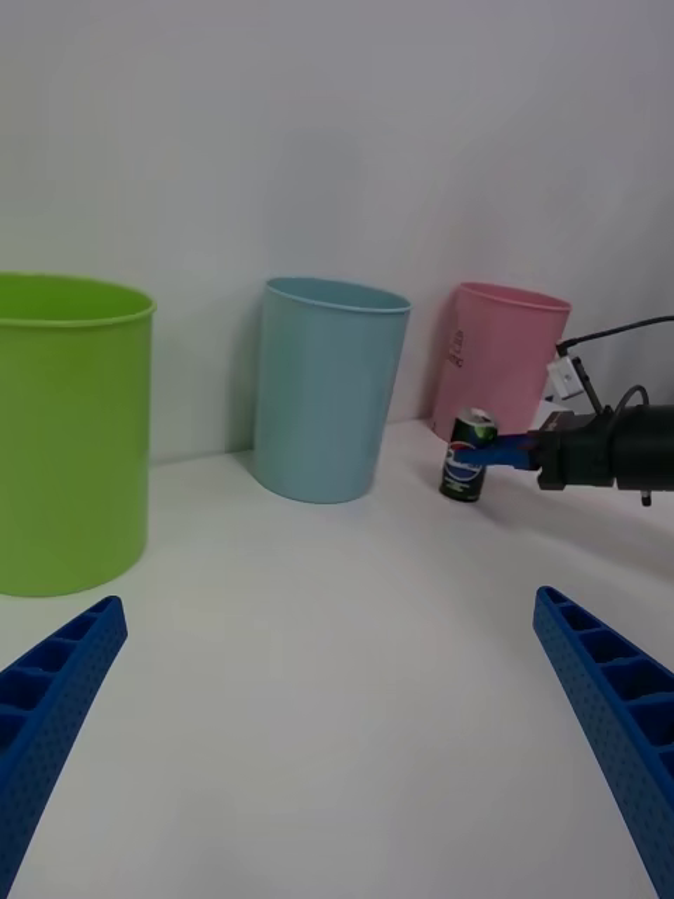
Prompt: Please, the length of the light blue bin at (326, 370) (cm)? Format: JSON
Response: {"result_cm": 24.6}

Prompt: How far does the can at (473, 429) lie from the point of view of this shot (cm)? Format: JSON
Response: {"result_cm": 57.2}

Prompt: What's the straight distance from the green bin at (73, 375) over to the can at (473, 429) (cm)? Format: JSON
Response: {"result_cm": 38.4}

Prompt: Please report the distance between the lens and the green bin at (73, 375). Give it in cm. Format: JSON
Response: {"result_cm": 34.5}

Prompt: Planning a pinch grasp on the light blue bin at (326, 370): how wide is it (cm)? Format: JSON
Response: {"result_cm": 13.2}

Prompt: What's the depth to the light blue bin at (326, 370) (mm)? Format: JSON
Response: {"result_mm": 506}

